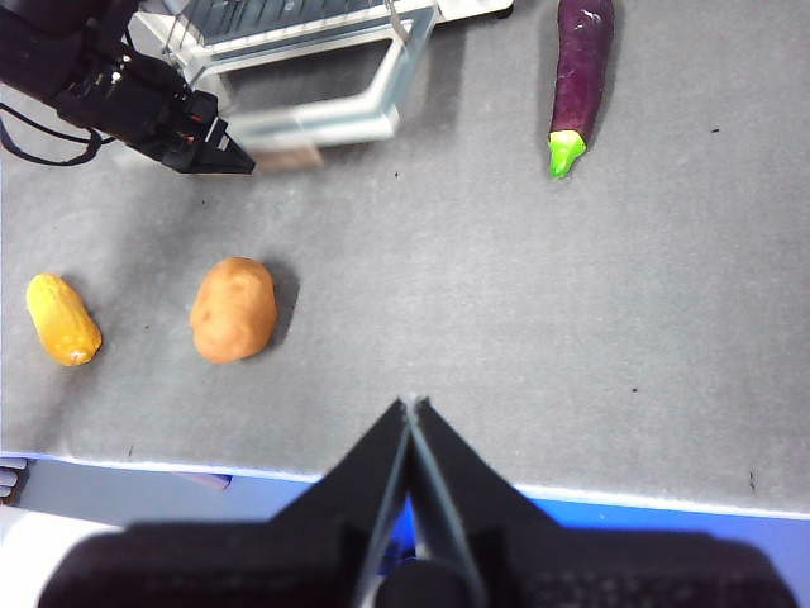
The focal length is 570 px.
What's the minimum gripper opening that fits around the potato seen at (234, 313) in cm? 6.5
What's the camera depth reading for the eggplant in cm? 43.3
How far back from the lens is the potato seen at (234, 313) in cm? 44.2
